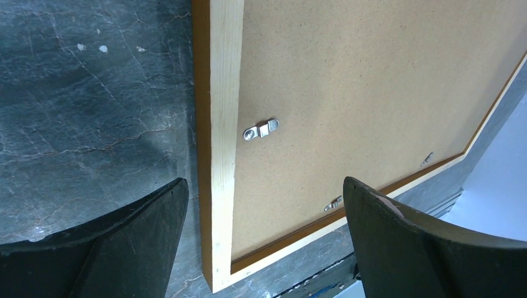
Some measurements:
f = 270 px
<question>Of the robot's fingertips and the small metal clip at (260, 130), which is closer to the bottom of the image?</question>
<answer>the robot's fingertips</answer>
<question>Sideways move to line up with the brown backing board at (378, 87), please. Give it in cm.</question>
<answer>8.8 cm right</answer>
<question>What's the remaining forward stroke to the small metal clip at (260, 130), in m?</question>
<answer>~0.029 m</answer>
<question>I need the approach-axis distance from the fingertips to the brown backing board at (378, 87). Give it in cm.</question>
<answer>~8.8 cm</answer>
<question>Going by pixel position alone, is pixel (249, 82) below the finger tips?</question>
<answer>no</answer>
